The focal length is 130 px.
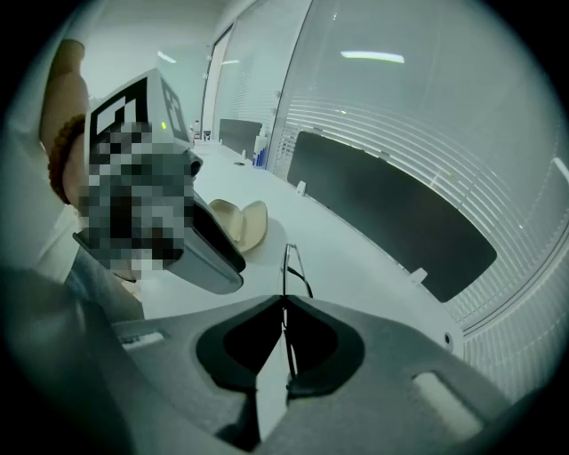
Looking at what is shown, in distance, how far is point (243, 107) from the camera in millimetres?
796

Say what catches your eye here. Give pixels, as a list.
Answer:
- glasses (286, 266)

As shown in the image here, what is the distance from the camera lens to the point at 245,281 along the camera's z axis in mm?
228

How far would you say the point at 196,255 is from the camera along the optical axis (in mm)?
82

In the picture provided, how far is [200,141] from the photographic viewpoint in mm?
1152

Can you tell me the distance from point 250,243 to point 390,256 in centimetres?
43.9

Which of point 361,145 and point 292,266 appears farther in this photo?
point 361,145

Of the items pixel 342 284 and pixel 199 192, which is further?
pixel 199 192

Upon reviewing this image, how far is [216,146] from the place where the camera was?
1.08 metres

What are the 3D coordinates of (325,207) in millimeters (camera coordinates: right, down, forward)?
(162, -79, 520)

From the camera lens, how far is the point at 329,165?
0.46 m

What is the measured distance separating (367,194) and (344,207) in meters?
0.10

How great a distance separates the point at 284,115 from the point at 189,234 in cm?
76.7

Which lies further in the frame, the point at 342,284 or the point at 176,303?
the point at 342,284

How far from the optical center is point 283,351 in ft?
0.50

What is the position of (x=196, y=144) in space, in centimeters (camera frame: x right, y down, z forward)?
(-87.0, -81.7, 105.9)

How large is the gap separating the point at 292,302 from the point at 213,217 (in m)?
0.12

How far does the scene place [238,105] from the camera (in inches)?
32.57
